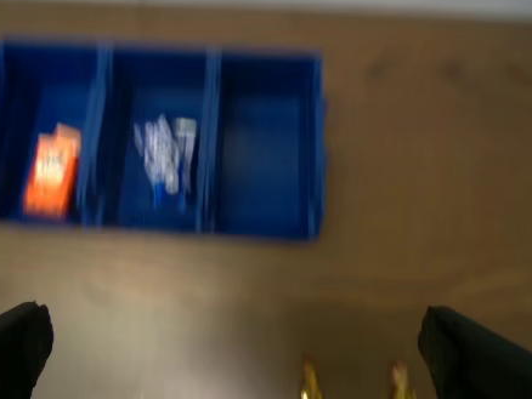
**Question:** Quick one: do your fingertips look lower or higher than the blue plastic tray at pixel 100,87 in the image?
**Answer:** Lower.

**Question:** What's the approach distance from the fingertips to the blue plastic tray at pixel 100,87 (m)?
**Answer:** 0.265 meters.

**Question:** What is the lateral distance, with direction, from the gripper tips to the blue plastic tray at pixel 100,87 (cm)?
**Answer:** Left 12.5 centimeters.

